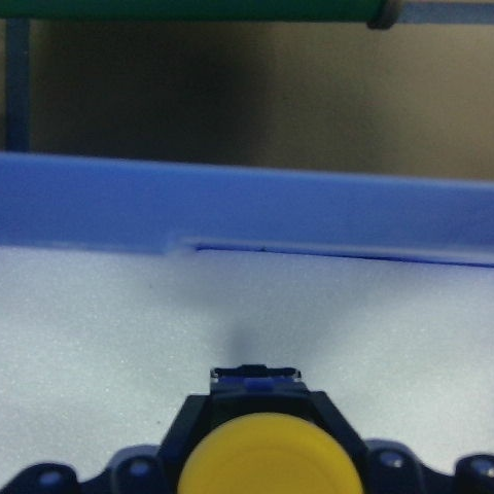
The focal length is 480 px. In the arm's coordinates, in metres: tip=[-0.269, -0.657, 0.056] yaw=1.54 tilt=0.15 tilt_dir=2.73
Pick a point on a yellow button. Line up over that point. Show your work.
Yellow button: pixel (259, 453)
Spot straight below the gripper: (255, 420)
Error right in the picture: about -0.005 m
Error up in the picture: about 0.010 m (measured parallel to the ground, though from here the point appears below the landing spot)
Picture right, in the arm's axes = (cos(yaw), sin(yaw)) = (cos(1.54), sin(1.54)) = (0.031, 1.000)
Picture up, in the arm's axes = (-sin(yaw), cos(yaw)) = (-1.000, 0.031)
Move = error right * picture right + error up * picture up = -0.005 * (0.031, 1.000) + 0.010 * (-1.000, 0.031) = (-0.010, -0.005) m
Goal = tip + move = (-0.269, -0.657) + (-0.010, -0.005) = (-0.279, -0.662) m
Distance to move = sqrt((-0.010)^2 + (-0.005)^2) = 0.011 m
Lined up already (within 0.02 m)? 0.011 < 0.02, so yes
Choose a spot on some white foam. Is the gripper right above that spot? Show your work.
White foam: pixel (30, 355)
Spot straight below the gripper: (255, 420)
Error right in the picture: about -0.086 m
Error up in the picture: about 0.018 m
Picture right, in the arm's axes = (cos(yaw), sin(yaw)) = (cos(1.54), sin(1.54)) = (0.031, 1.000)
Picture up, in the arm's axes = (-sin(yaw), cos(yaw)) = (-1.000, 0.031)
Move = error right * picture right + error up * picture up = -0.086 * (0.031, 1.000) + 0.018 * (-1.000, 0.031) = (-0.021, -0.085) m
Goal = tip + move = (-0.269, -0.657) + (-0.021, -0.085) = (-0.290, -0.742) m
Distance to move = sqrt((-0.021)^2 + (-0.085)^2) = 0.088 m
Lined up (within 0.02 m)? 0.088 >= 0.02, so no
